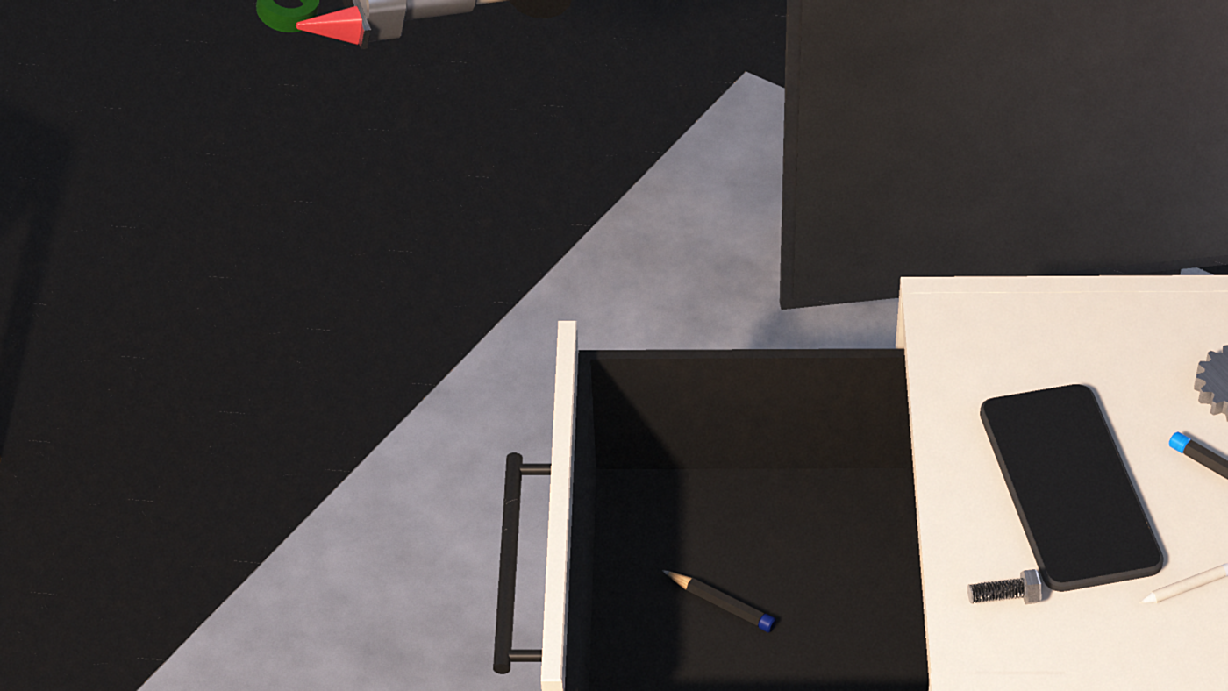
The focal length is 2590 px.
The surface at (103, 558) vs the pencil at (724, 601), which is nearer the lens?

The pencil at (724, 601).

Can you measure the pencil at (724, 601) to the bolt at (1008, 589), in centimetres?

25 cm.

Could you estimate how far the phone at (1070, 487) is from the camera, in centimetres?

155 cm.

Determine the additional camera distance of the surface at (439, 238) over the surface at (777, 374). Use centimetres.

137 cm.

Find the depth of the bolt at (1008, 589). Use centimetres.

149 cm.

